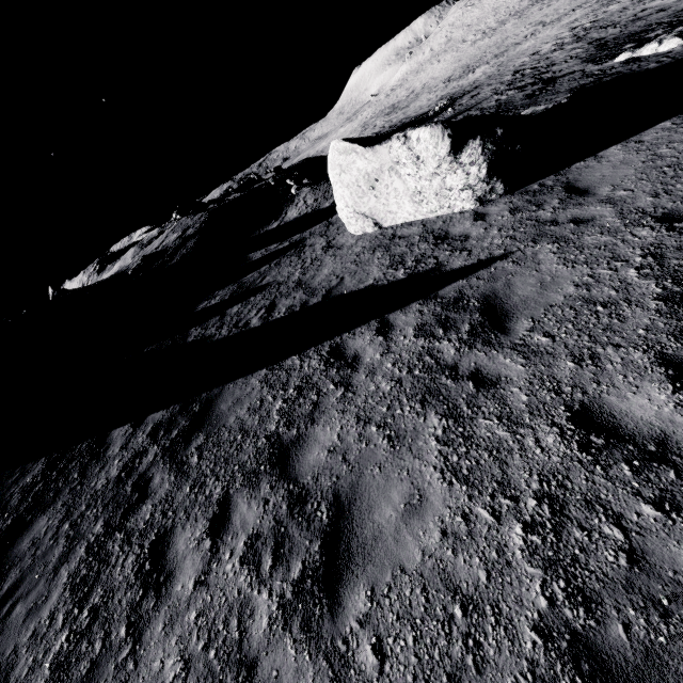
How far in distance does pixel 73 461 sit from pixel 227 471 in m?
4.68

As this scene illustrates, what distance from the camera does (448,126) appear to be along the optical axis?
7.79 m

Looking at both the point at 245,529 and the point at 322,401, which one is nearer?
the point at 245,529

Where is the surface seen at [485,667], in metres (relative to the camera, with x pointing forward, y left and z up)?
(2.63, -1.11, -2.51)

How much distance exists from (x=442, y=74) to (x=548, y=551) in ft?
209

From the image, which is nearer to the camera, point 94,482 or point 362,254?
point 94,482

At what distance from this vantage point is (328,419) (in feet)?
17.5

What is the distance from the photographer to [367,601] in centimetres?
330

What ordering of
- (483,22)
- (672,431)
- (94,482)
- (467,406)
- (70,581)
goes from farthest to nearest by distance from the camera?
(483,22) > (94,482) > (70,581) > (467,406) > (672,431)

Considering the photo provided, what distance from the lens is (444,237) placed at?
325 inches

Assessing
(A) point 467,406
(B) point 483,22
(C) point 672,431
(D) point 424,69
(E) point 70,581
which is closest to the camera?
(C) point 672,431

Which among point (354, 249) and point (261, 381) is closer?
point (261, 381)

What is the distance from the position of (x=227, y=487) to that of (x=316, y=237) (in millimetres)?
9882

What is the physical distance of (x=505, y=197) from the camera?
840 cm

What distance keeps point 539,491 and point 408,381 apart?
7.37 ft

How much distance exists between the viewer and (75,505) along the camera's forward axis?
6.42 meters

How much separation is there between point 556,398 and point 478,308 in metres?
2.15

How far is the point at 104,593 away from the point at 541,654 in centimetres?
537

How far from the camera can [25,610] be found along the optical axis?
5.08 m

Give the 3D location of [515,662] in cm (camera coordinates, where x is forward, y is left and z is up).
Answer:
(258, -132, -243)

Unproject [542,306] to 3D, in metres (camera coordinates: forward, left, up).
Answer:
(5.14, -3.03, 0.52)

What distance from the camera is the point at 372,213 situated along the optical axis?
10.2 meters

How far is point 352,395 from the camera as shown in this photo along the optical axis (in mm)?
5516
